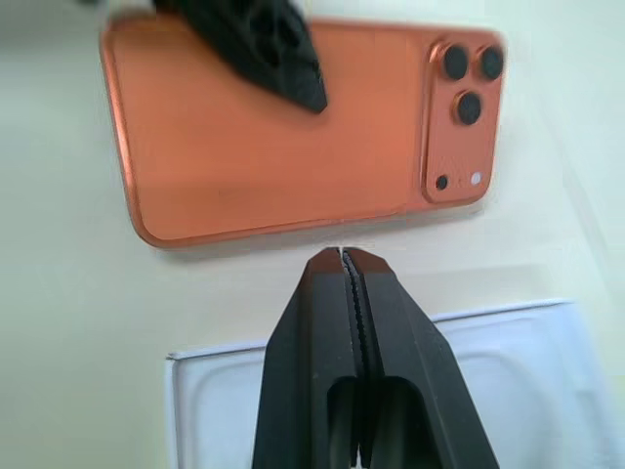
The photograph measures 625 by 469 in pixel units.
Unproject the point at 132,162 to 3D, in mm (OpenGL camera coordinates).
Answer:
(-59, 24, -129)

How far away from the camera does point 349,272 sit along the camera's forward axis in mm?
81

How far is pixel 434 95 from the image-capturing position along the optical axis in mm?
164

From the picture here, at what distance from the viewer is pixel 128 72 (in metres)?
0.122

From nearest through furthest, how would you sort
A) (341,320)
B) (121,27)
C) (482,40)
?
1. (341,320)
2. (121,27)
3. (482,40)

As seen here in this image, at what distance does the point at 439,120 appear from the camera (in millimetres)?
168

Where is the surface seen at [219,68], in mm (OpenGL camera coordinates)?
(-30, 56, -129)

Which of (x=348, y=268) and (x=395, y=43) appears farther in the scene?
(x=395, y=43)

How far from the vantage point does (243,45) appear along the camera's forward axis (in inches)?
4.69

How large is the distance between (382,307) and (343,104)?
0.102 meters

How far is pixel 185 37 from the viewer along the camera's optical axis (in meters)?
0.123

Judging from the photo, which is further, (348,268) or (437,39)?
(437,39)

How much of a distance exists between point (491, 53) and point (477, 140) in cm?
3.8

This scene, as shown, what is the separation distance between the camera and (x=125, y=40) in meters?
0.119

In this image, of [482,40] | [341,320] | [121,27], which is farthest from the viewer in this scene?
[482,40]

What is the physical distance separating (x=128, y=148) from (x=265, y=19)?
0.061 m

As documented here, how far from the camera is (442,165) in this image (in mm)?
175

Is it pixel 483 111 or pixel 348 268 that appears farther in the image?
pixel 483 111

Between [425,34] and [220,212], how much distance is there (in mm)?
109

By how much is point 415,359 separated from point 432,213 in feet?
0.479

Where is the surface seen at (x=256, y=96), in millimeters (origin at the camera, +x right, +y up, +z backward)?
(-18, 48, -135)

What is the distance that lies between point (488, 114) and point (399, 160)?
52 mm

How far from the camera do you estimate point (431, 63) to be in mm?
159
